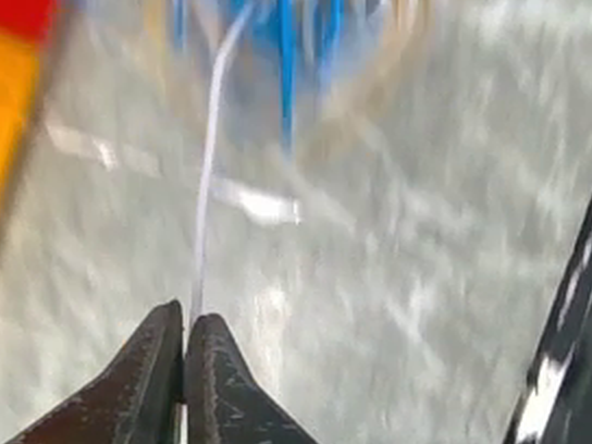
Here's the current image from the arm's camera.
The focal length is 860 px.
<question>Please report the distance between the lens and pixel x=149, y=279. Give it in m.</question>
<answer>I'd estimate 0.289 metres.</answer>
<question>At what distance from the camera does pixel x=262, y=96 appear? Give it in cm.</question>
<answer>I'd say 29.0 centimetres.</answer>
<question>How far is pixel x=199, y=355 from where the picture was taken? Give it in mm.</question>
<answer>Close to 116 millimetres.</answer>
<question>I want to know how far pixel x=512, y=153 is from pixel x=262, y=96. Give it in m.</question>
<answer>roughly 0.092 metres</answer>
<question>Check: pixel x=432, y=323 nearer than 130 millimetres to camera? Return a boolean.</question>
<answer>false</answer>
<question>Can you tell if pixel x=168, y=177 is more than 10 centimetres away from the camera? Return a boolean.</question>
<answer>true</answer>
